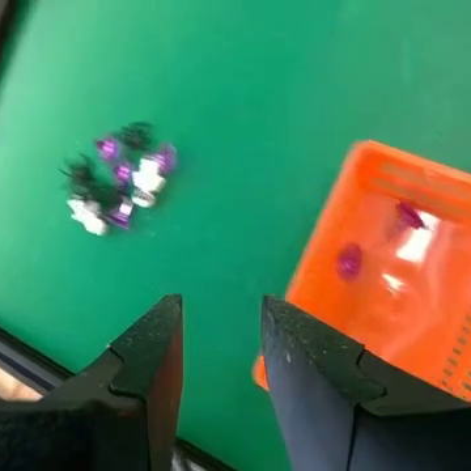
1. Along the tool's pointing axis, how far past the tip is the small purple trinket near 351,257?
Looks like 16.5 cm.
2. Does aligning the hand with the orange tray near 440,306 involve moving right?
yes
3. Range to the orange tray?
About 26.9 cm.
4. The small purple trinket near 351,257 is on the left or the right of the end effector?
Right, no doubt.
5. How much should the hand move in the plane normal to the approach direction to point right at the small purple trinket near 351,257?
The gripper should go 10.1 cm right and 5.2 cm down.
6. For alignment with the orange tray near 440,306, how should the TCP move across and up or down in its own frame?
In the gripper frame, pointing the fingers straight at the orange tray near 440,306 calls for a shift of 15.3 cm right and 7.7 cm down.
